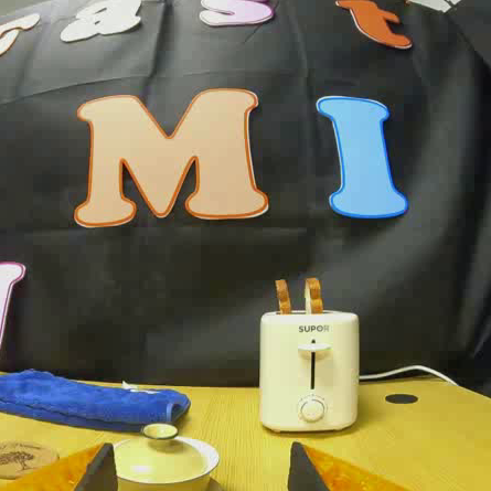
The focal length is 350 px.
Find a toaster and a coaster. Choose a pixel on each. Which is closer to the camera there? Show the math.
Toaster: at (310, 370), depth ≈ 43.4 cm
Coaster: at (17, 459), depth ≈ 31.7 cm
Depths: 31.7 < 43.4
Closer: coaster
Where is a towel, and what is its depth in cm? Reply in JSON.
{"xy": [78, 401], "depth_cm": 48.1}
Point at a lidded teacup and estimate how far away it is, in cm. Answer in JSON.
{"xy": [164, 473], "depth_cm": 22.7}
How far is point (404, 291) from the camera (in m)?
0.66
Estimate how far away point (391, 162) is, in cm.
64.9
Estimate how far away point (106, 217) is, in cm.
67.6
